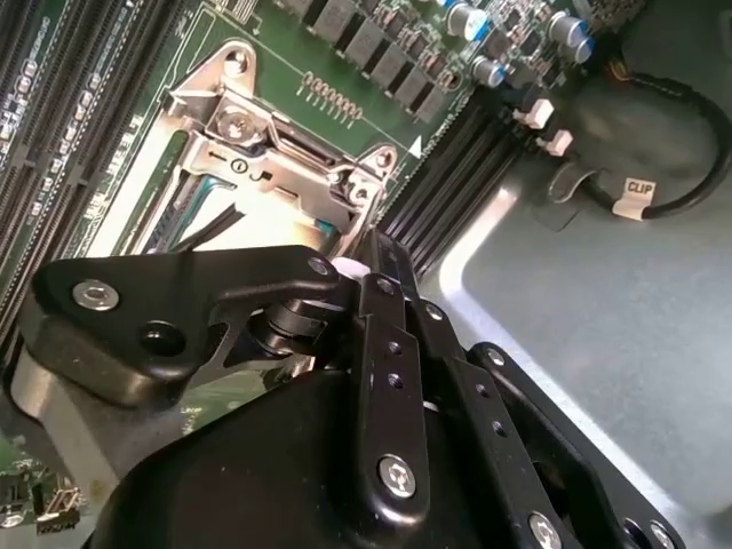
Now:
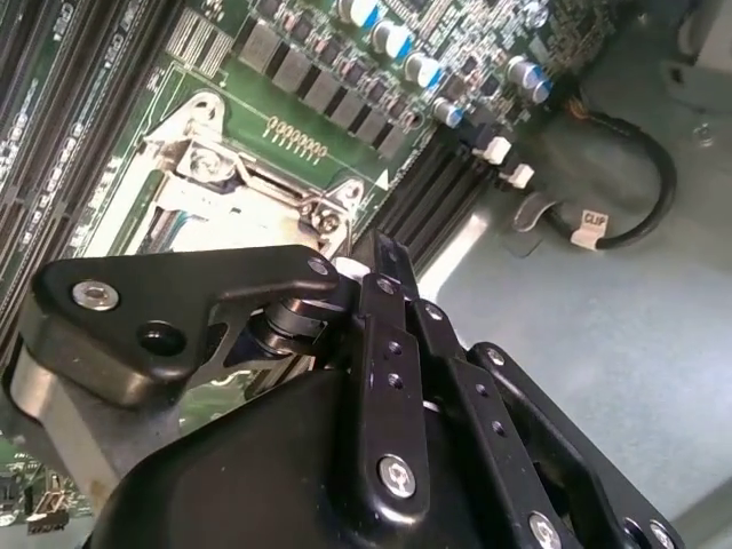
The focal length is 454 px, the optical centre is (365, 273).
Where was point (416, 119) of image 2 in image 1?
[455, 80]
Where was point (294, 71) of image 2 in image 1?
[337, 17]
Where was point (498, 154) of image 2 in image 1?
[541, 118]
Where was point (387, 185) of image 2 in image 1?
[419, 153]
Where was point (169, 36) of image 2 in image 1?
out of view
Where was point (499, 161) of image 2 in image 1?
[541, 126]
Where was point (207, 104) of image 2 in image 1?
[238, 55]
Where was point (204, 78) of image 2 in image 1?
[236, 23]
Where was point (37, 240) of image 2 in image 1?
[48, 211]
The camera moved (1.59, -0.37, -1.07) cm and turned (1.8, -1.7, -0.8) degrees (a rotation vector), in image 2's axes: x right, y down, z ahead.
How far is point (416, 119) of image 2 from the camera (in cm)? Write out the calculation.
In image 1: (455, 80)
Lens distortion: small
With the camera's turn undone = (455, 80) rotated by (-1.8, 1.7, 0.8) degrees = (470, 97)
Shift in x = 470 - 416 = 54 px
Pixels from centre = 470 - 365 = 105 px
Depth = (focal length * move right - pixels from centre * move ahead) / shift = (454 * 1.59 - 105 * (-1.07)) / 54 = (721.86 - (-112.35)) / 54 = 834.21 / 54 = 15.4 cm
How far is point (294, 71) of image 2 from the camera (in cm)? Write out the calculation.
In image 1: (337, 17)
Lens distortion: small
With the camera's turn undone = (337, 17) rotated by (-1.8, 1.7, 0.8) degrees = (354, 36)
Shift in x = 354 - 294 = 60 px
Pixels from centre = 354 - 365 = -11 px
Depth = (focal length * move right - pixels from centre * move ahead) / shift = (454 * 1.59 - (-11) * (-1.07)) / 60 = (721.86 - 11.77) / 60 = 710.09 / 60 = 11.8 cm
